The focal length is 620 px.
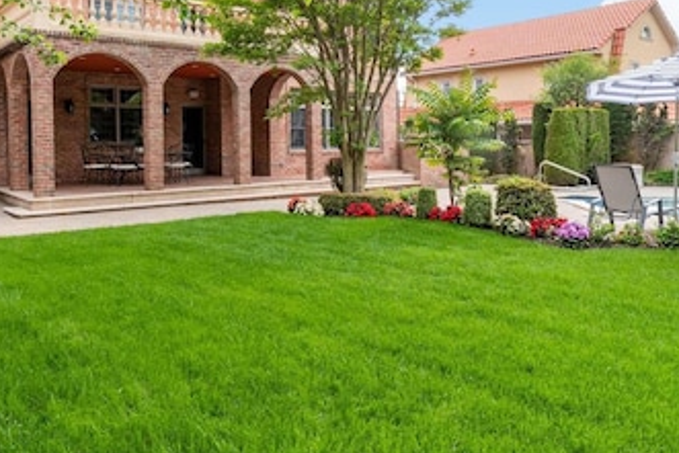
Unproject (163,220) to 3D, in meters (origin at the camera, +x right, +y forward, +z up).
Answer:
(-3.22, 11.40, 0.15)

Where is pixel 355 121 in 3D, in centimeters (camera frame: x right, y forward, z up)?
(33, 1206, 210)

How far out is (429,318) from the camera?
493 cm

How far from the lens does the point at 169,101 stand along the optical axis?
17.9m

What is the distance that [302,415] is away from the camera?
3296 millimetres

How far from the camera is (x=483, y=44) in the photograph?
31.4 meters

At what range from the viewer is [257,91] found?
59.8ft

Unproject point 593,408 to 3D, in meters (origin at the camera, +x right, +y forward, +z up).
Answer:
(1.33, 3.31, -0.94)

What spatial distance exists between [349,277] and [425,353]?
2.27m

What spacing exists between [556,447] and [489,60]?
28670mm

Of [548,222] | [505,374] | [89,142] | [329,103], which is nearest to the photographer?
[505,374]

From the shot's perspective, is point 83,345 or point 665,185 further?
point 665,185

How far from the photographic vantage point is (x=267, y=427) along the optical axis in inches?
125

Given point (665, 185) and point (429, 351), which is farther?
point (665, 185)

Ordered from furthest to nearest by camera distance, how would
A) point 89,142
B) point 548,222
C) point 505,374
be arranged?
point 89,142, point 548,222, point 505,374

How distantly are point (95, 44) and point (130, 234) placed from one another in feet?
19.6

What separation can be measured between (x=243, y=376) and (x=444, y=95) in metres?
7.81

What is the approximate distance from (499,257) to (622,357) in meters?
3.26

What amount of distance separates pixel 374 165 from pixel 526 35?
50.0ft

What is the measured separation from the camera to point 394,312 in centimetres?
510

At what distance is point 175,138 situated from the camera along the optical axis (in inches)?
714

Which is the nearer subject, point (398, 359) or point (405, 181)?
point (398, 359)

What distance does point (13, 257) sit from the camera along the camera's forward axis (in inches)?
300
